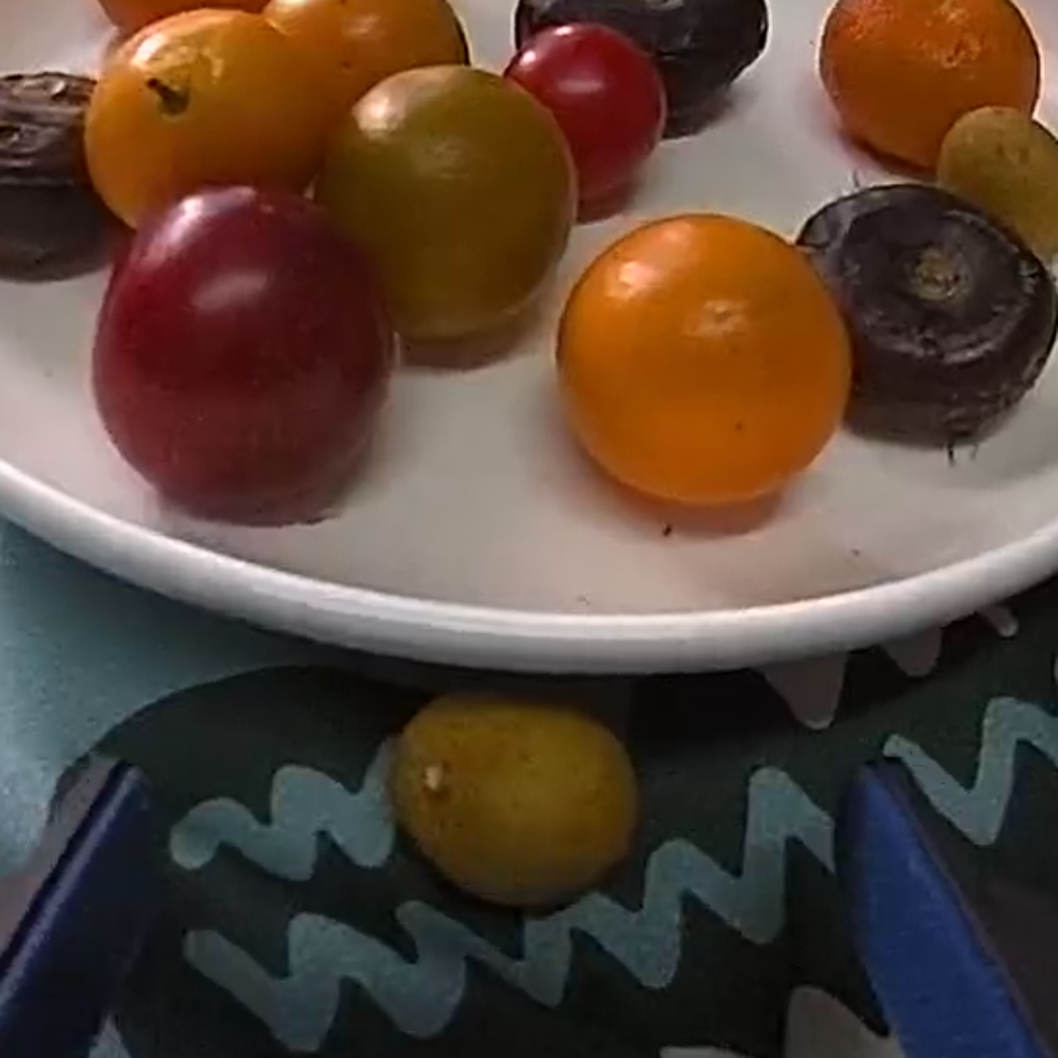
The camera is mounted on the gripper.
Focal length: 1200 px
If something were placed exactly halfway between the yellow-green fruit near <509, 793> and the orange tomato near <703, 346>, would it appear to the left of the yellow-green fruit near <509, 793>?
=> no
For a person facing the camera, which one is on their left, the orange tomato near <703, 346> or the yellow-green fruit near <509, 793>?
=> the orange tomato
